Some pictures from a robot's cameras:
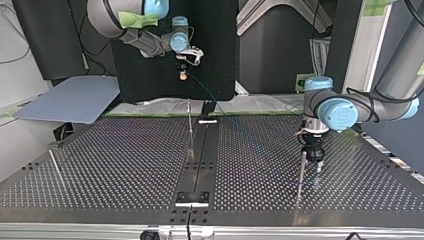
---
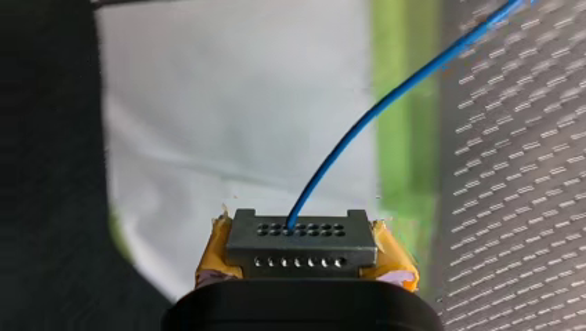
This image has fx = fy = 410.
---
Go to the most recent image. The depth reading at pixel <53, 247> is 50.3 centimeters.
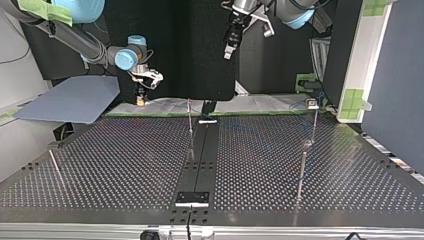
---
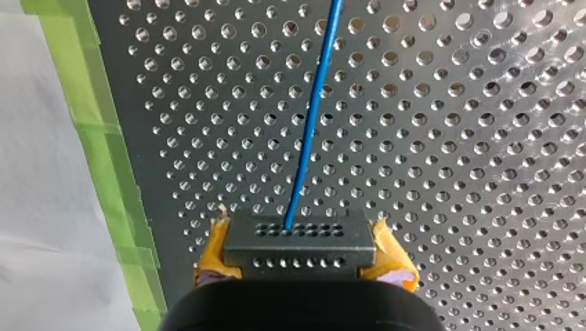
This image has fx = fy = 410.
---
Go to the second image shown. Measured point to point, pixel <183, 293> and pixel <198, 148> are 28.2 centimeters apart.
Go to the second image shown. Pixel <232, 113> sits 42.1 centimeters from the camera.
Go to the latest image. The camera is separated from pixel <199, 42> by 27.1 centimeters.
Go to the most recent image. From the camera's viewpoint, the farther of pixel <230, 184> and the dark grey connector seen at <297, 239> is pixel <230, 184>.
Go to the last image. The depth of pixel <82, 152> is 34.4 centimeters.
